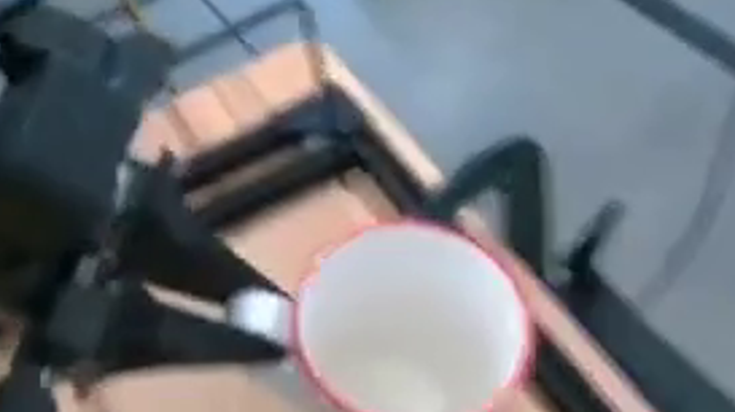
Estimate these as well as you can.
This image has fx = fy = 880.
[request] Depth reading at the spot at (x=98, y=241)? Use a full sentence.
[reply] Relative to the camera, the spot at (x=98, y=241) sits at a depth of 26.9 centimetres.
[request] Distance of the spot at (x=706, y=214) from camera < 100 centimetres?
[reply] nope
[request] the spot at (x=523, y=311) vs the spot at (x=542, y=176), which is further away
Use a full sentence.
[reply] Of the spot at (x=523, y=311) and the spot at (x=542, y=176), the one farther from the camera is the spot at (x=542, y=176).
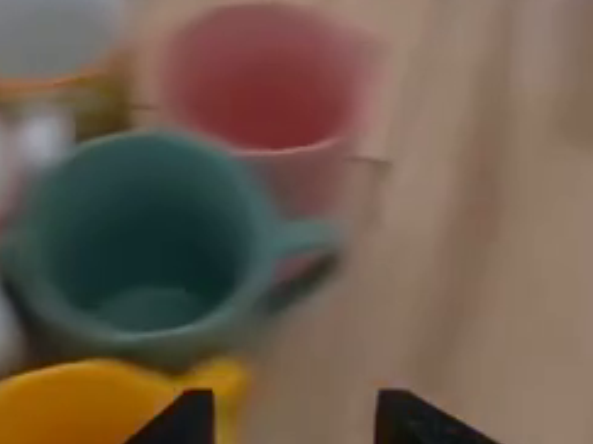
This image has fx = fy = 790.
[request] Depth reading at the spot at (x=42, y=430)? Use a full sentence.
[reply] Relative to the camera, the spot at (x=42, y=430) sits at a depth of 24.1 centimetres.
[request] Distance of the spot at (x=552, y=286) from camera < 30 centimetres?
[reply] nope
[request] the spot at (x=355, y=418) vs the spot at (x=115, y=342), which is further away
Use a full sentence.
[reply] Of the spot at (x=355, y=418) and the spot at (x=115, y=342), the one farther from the camera is the spot at (x=355, y=418).
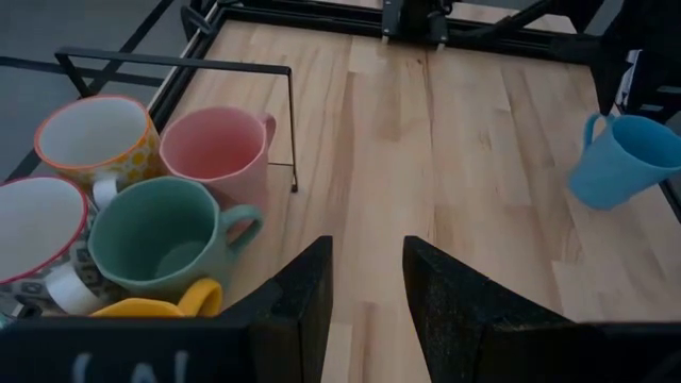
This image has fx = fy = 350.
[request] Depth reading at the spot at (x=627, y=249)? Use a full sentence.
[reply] Relative to the camera, the spot at (x=627, y=249) sits at a depth of 43.3 centimetres.
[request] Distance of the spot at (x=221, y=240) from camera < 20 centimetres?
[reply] nope
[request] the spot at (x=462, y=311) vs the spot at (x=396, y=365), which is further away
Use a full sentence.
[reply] Of the spot at (x=462, y=311) and the spot at (x=396, y=365), the one farther from the camera is the spot at (x=396, y=365).
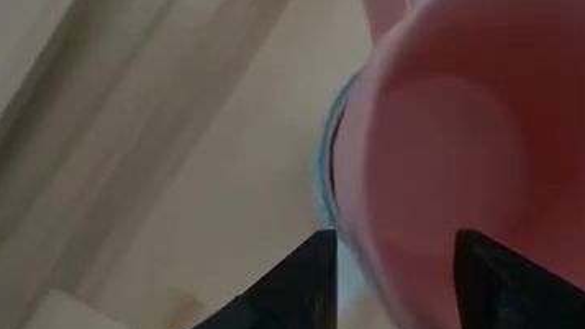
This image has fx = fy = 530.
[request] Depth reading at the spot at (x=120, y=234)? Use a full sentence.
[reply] Relative to the camera, the spot at (x=120, y=234) sits at a depth of 26.4 centimetres.
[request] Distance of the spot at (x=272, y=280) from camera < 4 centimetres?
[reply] nope
